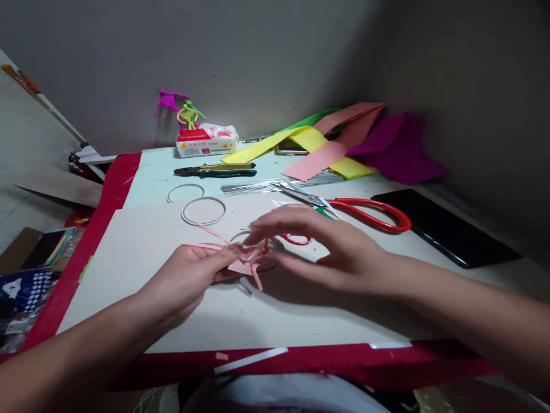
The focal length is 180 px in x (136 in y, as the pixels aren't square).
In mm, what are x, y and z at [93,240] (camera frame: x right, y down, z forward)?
(-320, 83, 239)

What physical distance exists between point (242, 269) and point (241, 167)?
0.330 meters

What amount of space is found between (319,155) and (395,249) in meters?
0.304

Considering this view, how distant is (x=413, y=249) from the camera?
0.312m

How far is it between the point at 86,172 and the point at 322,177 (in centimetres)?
176.9

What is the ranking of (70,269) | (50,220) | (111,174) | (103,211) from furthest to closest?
(50,220), (111,174), (103,211), (70,269)

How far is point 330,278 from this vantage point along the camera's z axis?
0.166 metres

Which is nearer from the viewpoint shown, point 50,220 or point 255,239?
point 255,239

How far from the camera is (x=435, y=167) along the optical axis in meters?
0.443

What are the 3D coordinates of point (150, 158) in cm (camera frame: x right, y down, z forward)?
(-35.0, -18.6, 43.5)

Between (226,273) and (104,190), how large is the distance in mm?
430

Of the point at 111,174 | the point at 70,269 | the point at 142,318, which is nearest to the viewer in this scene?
the point at 142,318

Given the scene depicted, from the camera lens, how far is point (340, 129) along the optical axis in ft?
1.838

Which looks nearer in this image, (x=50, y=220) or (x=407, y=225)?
(x=407, y=225)

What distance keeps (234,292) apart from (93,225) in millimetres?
319

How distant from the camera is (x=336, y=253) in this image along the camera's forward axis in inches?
6.20

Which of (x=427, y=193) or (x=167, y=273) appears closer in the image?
(x=167, y=273)

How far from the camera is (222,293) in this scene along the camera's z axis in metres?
0.220

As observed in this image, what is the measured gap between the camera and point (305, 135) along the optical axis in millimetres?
528

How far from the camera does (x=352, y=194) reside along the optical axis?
38.1 cm

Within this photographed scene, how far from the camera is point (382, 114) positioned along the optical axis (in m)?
0.511

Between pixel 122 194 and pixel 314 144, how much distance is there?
51.0 centimetres

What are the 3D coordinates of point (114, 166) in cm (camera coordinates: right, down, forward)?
(-47.9, -16.8, 42.7)
